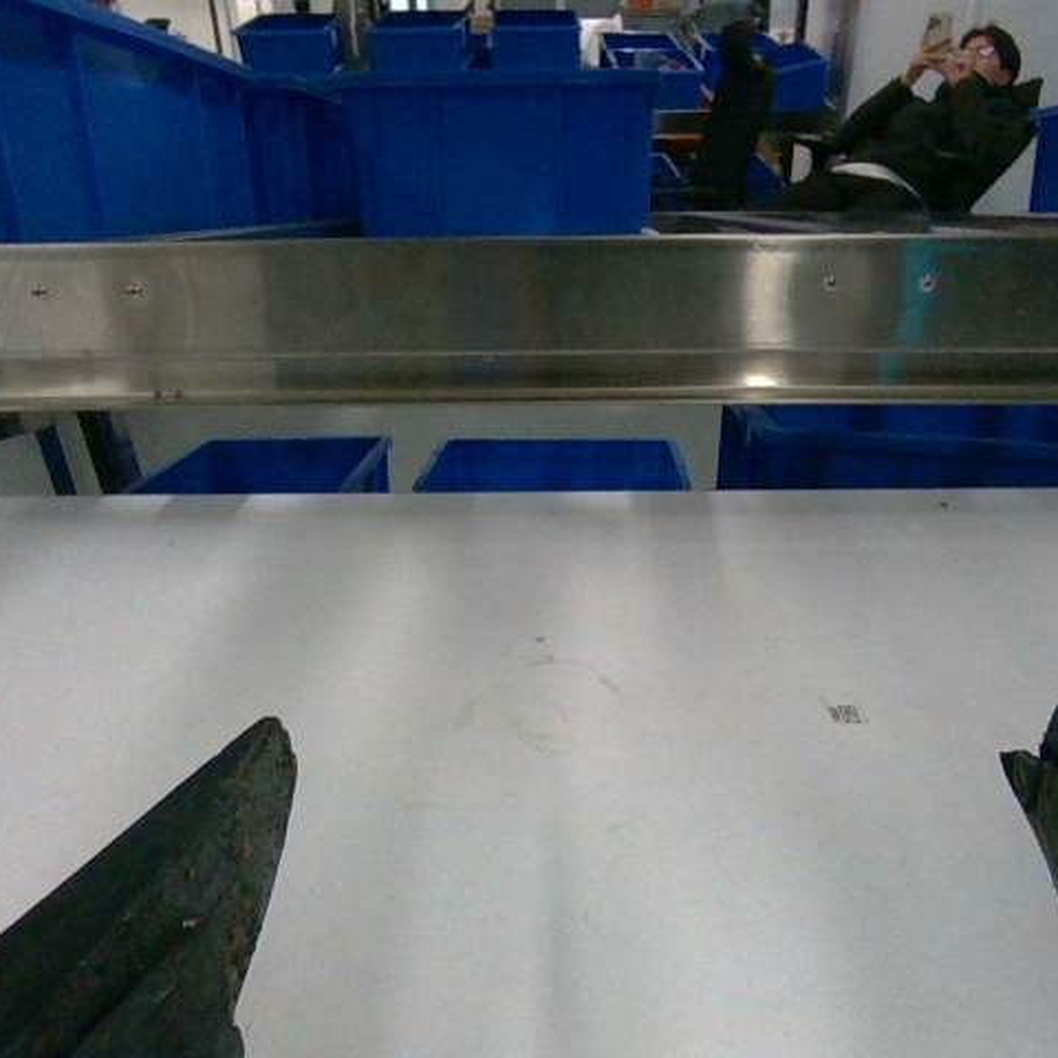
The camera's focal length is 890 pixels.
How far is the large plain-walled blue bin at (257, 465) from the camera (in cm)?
144.2
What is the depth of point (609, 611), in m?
0.496
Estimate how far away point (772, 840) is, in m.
0.354
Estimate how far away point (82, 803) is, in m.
0.373
